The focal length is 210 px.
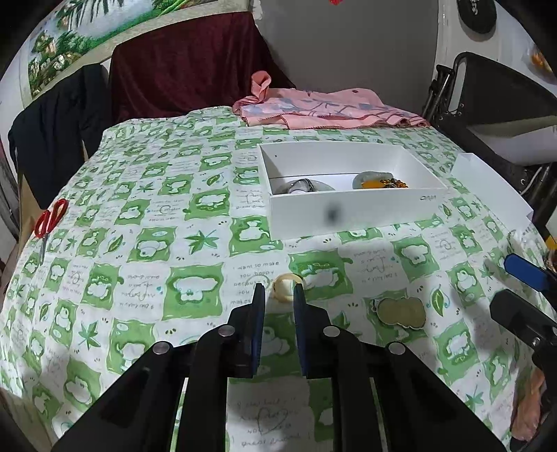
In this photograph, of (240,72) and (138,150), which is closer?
(138,150)

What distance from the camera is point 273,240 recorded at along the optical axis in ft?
0.58

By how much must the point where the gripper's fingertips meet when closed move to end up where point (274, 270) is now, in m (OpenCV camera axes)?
(-0.003, -0.010, 0.025)

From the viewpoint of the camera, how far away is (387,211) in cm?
17.5

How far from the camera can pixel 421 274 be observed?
0.15m

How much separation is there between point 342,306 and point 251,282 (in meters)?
0.07

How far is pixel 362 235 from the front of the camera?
18.2cm

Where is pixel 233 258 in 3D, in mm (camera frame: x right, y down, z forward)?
(-35, 17, 162)

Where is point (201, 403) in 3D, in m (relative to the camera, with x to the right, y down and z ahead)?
(-0.021, 0.045, 0.042)

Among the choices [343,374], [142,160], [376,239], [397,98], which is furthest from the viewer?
[397,98]

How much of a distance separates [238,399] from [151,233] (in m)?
0.16

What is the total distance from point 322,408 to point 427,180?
0.24 meters

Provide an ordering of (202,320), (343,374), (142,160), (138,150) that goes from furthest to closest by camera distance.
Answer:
(138,150) → (142,160) → (202,320) → (343,374)

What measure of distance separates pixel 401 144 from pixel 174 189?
15.80 inches

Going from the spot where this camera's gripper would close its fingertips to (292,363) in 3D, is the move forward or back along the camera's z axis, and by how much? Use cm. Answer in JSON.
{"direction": "back", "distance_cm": 2.0}

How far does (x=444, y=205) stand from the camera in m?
0.22

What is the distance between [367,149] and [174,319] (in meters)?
0.26

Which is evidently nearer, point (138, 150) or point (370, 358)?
point (370, 358)

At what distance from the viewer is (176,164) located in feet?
0.88

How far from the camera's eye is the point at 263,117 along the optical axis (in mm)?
351

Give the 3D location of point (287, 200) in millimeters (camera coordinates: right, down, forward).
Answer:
(5, -25, 148)

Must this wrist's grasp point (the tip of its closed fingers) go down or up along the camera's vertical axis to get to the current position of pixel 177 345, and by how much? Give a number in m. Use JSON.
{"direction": "down", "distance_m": 0.034}

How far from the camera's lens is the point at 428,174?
0.19m

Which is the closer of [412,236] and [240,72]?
[412,236]

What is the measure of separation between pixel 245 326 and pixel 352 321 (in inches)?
3.07

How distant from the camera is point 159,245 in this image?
16.8 centimetres

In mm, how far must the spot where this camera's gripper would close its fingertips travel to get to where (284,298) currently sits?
12
